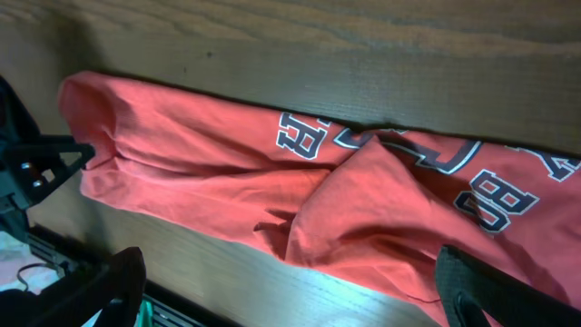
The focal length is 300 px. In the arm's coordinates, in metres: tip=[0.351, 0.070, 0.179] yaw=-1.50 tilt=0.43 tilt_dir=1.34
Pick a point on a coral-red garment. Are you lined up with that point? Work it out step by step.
Coral-red garment: pixel (349, 203)
Where the gripper would land: (369, 149)
Offset right in the picture ≈ -0.011 m
Offset up in the picture ≈ -0.048 m
Picture right, in the arm's axes = (cos(yaw), sin(yaw)) = (cos(-1.50), sin(-1.50)) = (0.071, -0.997)
Picture up, in the arm's axes = (-sin(yaw), cos(yaw)) = (0.997, 0.071)
Move = offset right × picture right + offset up × picture up = -0.011 × (0.071, -0.997) + (-0.048) × (0.997, 0.071) = (-0.049, 0.008) m
Goal = tip + move = (0.351, 0.070) + (-0.049, 0.008) = (0.302, 0.078) m
Length of the move = √((-0.049)² + 0.008²) = 0.050 m
Lined up (within 0.02 m)? 0.050 ≥ 0.02, so no
